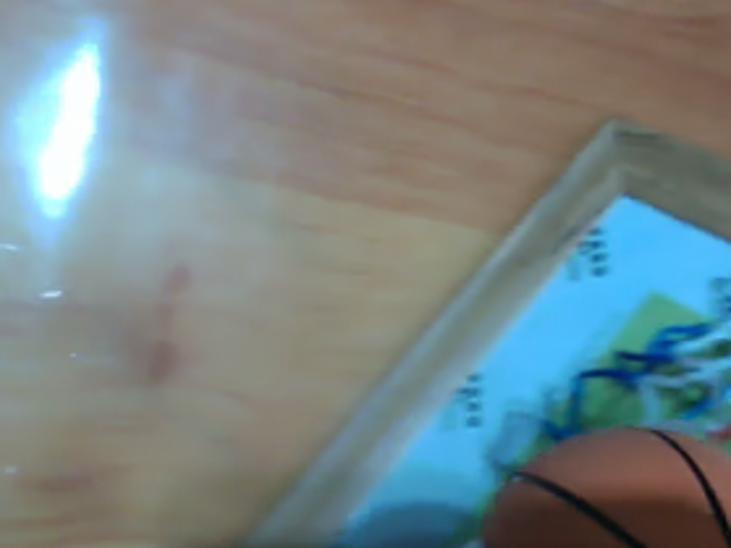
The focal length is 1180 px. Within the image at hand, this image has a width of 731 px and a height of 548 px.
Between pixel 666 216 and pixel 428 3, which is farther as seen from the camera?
pixel 428 3

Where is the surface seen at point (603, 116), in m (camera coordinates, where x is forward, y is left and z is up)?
(0.544, -0.110, 0.073)

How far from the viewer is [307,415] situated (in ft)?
1.681

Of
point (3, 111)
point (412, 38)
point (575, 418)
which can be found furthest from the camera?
point (412, 38)

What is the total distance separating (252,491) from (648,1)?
0.941 ft

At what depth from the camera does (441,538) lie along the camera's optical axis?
0.462 meters

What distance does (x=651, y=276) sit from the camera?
1.585 ft

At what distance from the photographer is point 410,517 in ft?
1.556

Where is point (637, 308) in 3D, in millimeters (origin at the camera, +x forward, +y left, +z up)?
(477, -111, -14)

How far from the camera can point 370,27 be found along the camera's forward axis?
1.715 ft

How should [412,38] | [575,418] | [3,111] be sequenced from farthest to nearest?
[412,38] → [3,111] → [575,418]

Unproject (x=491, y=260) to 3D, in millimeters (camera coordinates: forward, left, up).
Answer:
(515, -55, 6)

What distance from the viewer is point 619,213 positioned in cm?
50.8

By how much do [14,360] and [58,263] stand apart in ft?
0.141

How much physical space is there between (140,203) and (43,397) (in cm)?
8.9

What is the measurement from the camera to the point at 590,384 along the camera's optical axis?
0.467 metres

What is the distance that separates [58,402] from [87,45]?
0.482ft

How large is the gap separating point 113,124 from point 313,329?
119mm

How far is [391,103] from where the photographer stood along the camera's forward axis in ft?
1.718

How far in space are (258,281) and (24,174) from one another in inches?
4.07

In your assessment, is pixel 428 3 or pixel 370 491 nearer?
pixel 370 491

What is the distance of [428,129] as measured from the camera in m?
0.527

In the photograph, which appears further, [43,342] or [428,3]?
[428,3]
